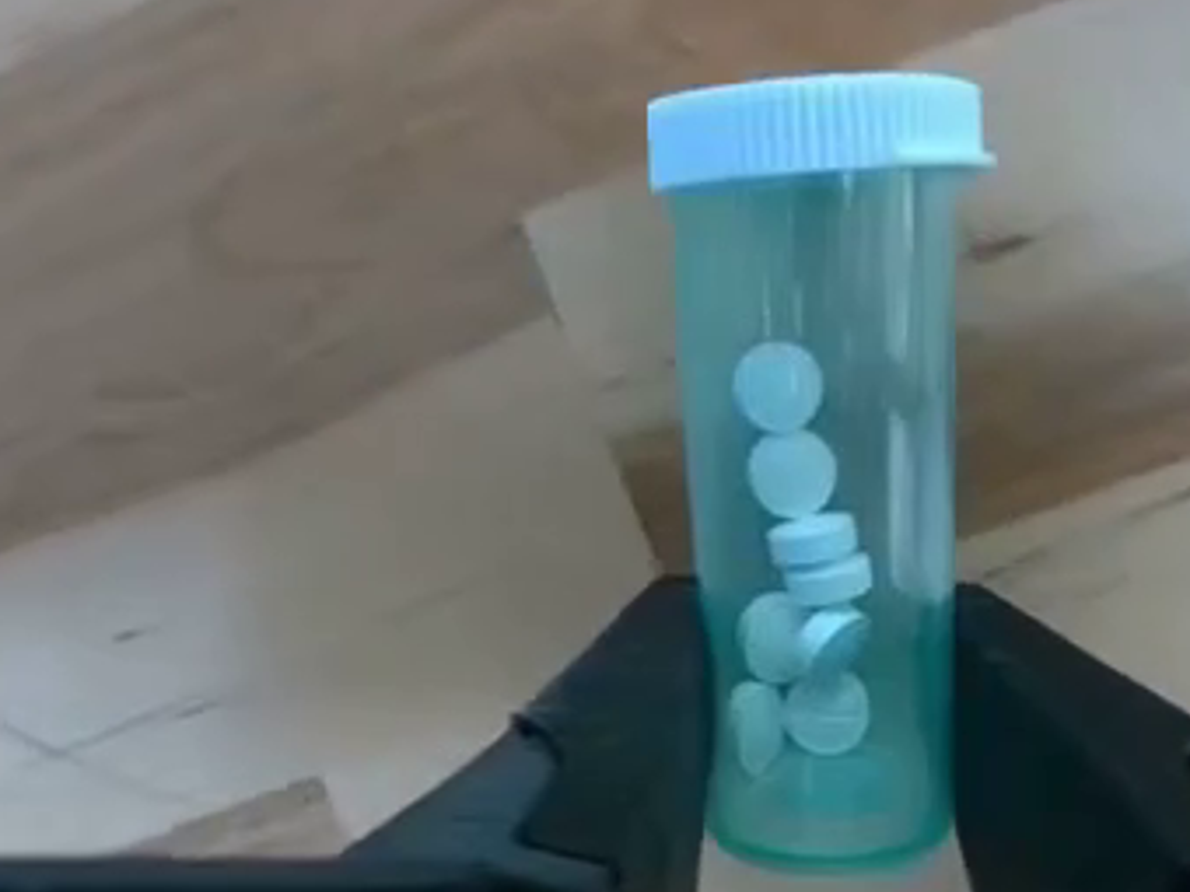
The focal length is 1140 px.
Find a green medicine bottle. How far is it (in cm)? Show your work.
Position in the image: (813, 169)
Opposite edges: (816, 80), (868, 869)
Size in pixels = sqrt((868 - 816)**2 + (869 - 80)**2) = 791 px
True size ~ 6.4 cm
Distance = focal length * true size / size in pixels = 1140 * 6.4 / 791 = 9.2 cm
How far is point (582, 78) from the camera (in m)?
0.113
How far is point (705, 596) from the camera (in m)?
0.099
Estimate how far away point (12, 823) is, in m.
0.121
